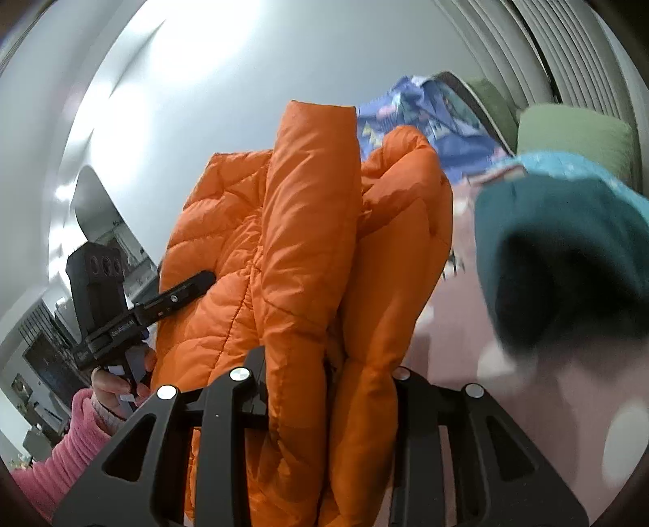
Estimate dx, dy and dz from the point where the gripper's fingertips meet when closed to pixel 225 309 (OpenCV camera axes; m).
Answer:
(-0.059, -0.010, 0.008)

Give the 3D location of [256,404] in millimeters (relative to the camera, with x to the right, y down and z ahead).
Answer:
(-22, 45, 69)

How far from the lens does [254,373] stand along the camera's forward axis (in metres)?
0.08

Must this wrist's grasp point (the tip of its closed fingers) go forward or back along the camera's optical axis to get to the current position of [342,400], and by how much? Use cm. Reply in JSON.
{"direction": "back", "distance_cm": 5.7}

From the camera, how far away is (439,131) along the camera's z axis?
797mm

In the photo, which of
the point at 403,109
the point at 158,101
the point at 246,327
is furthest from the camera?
the point at 158,101

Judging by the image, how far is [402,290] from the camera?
7.6cm

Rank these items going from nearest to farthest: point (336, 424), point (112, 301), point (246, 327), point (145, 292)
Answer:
1. point (336, 424)
2. point (246, 327)
3. point (112, 301)
4. point (145, 292)

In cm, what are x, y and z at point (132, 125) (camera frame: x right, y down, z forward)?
(-147.8, -108.7, 126.2)

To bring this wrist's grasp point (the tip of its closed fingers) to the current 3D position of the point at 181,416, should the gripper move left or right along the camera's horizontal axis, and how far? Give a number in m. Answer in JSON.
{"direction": "left", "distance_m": 0.046}

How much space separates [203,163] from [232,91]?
479 mm

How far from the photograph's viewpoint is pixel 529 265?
143mm

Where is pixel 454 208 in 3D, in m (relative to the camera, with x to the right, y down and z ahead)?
(0.332, -0.145, 0.556)

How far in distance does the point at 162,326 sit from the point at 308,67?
1315 millimetres

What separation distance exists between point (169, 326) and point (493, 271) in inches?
10.97

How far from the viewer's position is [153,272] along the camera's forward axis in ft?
11.42

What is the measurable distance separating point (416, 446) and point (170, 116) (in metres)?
1.86

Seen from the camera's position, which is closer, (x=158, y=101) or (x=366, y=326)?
(x=366, y=326)

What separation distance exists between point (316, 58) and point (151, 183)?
1432mm

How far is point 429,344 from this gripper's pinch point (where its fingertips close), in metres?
0.21

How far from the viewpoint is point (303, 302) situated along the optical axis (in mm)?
71

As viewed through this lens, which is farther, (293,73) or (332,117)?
(293,73)

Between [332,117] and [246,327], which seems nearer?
[332,117]

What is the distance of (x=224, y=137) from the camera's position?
1218 millimetres

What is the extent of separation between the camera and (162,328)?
6.71 inches

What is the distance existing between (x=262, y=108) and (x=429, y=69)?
2.929 feet

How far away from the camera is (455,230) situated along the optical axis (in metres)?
0.50
